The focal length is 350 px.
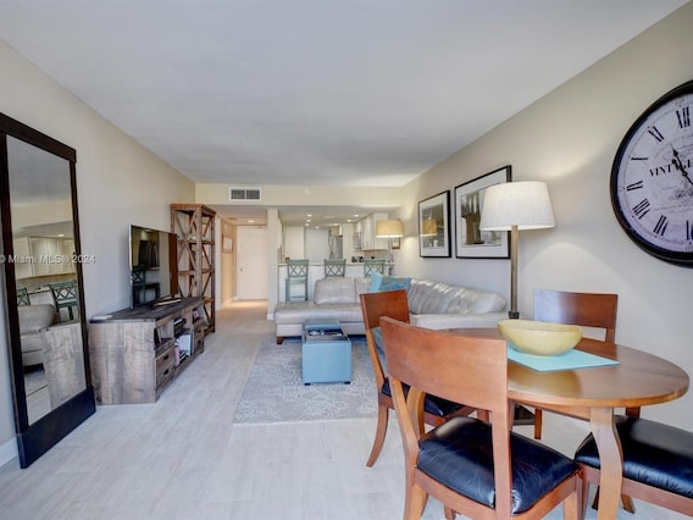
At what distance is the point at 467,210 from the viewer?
3876 mm

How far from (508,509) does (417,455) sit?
1.03ft

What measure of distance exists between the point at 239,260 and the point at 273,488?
297 inches

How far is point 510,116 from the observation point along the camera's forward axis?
10.2 ft

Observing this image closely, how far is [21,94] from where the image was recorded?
6.70 feet

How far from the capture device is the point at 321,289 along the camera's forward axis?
5264mm

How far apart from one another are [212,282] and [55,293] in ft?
8.99

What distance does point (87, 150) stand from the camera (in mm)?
2697

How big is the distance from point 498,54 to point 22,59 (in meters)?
2.89

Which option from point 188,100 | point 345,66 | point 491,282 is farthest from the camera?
point 491,282

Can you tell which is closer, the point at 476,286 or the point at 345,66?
the point at 345,66

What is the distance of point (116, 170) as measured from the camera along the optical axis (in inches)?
123

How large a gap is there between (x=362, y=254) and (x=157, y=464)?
731 centimetres

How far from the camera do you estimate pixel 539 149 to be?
281 centimetres

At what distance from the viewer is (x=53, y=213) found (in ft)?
7.27

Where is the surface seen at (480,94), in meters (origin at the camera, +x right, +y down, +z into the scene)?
(0.99, -1.24, 2.68)

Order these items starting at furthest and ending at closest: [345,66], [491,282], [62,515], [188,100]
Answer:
[491,282]
[188,100]
[345,66]
[62,515]

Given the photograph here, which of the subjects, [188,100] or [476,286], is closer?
[188,100]

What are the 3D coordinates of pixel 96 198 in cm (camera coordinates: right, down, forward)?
(-206, -51, 279)

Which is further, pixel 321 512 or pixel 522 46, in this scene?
pixel 522 46

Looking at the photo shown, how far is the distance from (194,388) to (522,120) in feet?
11.8

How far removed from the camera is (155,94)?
99.7 inches

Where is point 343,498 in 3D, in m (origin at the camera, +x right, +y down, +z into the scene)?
(-0.02, 1.15, 1.69)
